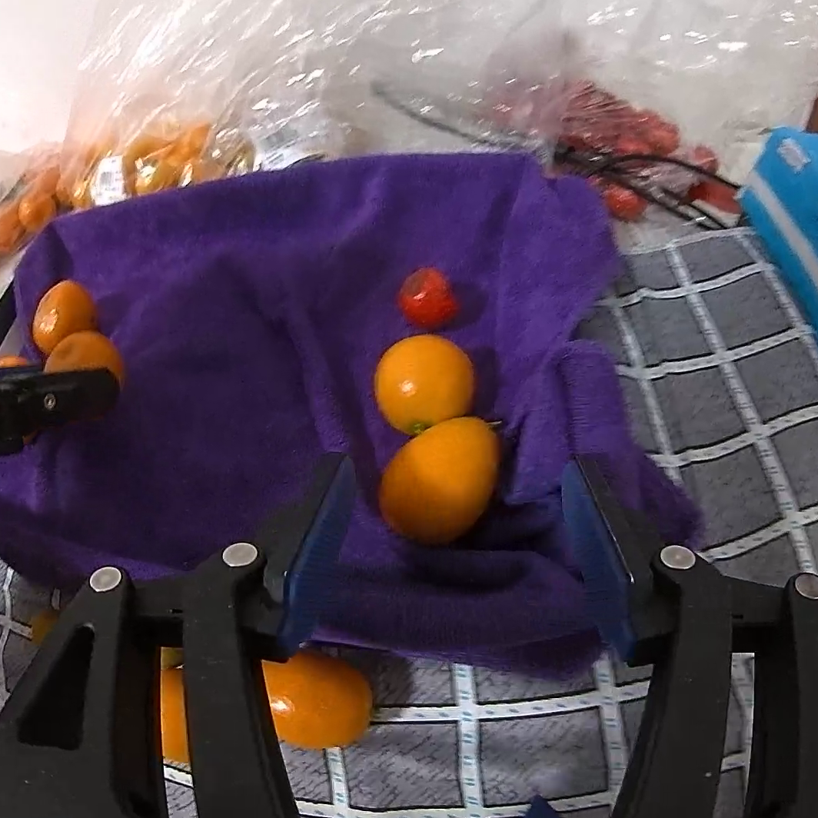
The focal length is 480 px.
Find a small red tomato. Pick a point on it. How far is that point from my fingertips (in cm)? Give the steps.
Where the fingertips would meet: pixel (461, 473), depth ≈ 12.9 cm
Small red tomato: pixel (427, 296), depth ≈ 18.3 cm
Ahead = object depth − fingertip depth = 18.3 − 12.9 = 5.4 cm
Right of the fingertips ≈ -1.3 cm
Down from the fingertips ≈ -5.5 cm
Total distance = √(ahead² + right² + down²) = √(5.4² + (-1.3)² + (-5.5)²) = 7.8 cm
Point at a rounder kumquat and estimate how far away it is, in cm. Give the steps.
Location: (425, 383)
Edge pixels: (375, 400), (471, 362)
Apparent size = √((471 − 375)² + (400 − 362)²) = 103 px
Real size ≈ 3.5 cm
Depth = focal length × real size ÷ apparent size = 480 × 3.5 ÷ 103 = 16.3 cm
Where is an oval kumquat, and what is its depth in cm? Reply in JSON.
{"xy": [439, 479], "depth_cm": 13.1}
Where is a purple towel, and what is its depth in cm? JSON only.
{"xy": [235, 314], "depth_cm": 20.5}
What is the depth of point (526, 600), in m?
0.102
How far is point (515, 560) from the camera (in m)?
0.122
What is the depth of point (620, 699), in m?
0.105
